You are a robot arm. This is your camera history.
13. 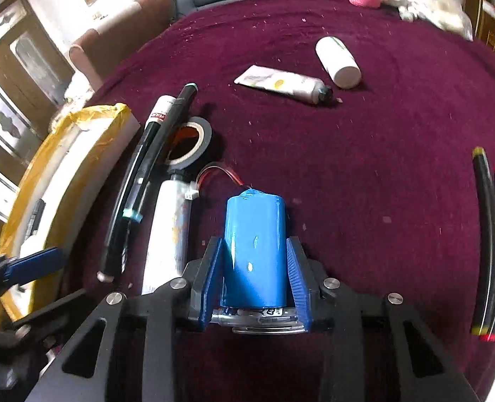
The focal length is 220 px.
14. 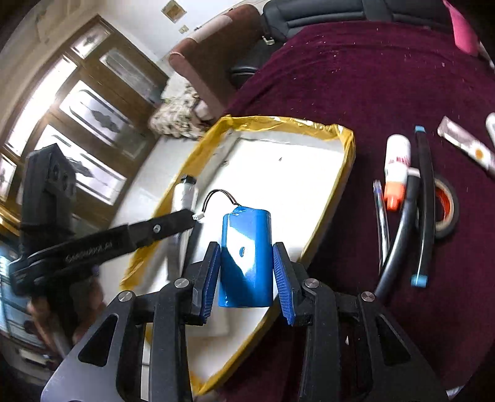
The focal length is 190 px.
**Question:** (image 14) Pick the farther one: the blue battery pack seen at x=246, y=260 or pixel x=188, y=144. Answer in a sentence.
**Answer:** Pixel x=188, y=144 is further away.

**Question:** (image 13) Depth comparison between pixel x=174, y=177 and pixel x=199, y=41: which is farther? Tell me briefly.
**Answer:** pixel x=199, y=41

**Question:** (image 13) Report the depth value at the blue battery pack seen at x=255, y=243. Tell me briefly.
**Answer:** Looks like 11 cm.

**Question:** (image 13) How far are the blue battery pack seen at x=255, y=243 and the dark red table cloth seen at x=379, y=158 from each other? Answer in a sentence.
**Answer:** That's roughly 11 cm.

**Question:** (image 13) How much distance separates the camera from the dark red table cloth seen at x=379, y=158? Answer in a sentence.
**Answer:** It's 13 cm away.

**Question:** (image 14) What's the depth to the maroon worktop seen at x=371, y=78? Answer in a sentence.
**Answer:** I'd say 20 cm.

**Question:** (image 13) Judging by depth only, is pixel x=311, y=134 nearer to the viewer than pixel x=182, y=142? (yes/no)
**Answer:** Yes

